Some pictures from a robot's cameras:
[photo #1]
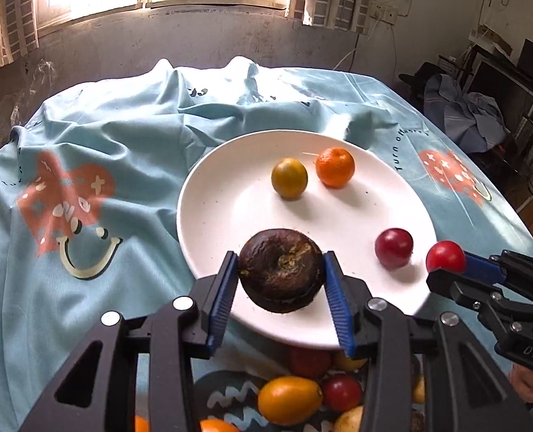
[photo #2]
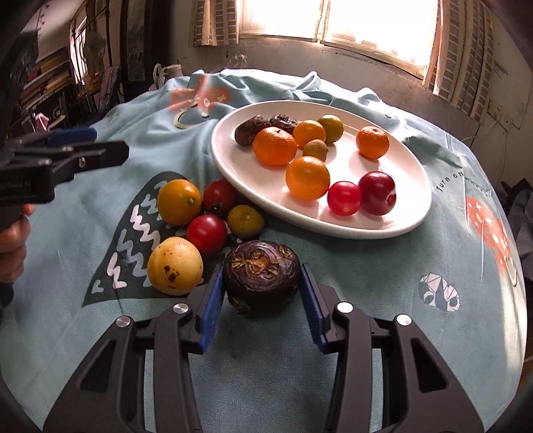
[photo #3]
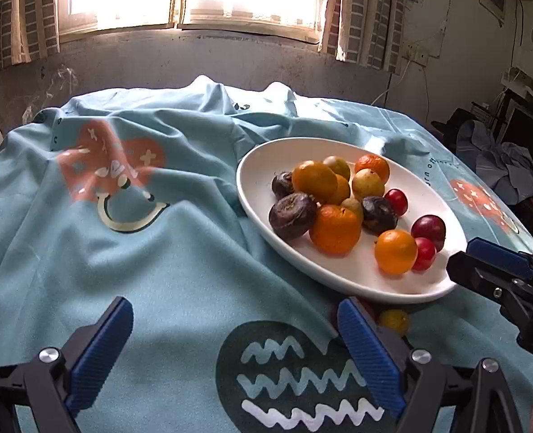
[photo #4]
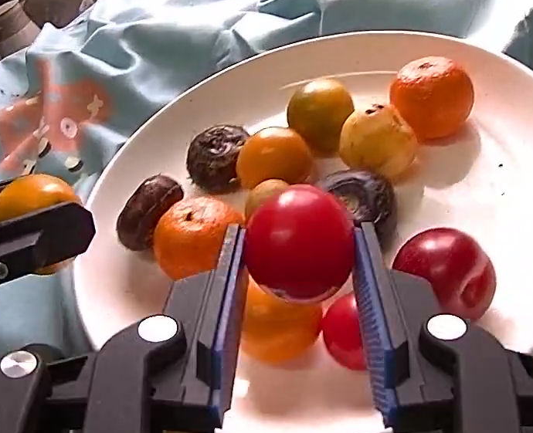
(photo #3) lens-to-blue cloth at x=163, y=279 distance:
19 cm.
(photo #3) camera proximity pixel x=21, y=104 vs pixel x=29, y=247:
Pixel x=29, y=247.
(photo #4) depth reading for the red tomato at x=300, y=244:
11 cm.
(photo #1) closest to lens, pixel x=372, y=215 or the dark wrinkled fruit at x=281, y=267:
The dark wrinkled fruit at x=281, y=267.
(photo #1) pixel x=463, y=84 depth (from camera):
99 cm.
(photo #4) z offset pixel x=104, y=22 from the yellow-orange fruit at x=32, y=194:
34 cm.
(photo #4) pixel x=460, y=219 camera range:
21 cm.
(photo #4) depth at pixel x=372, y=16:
31 cm.
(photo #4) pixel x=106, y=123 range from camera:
36 cm.
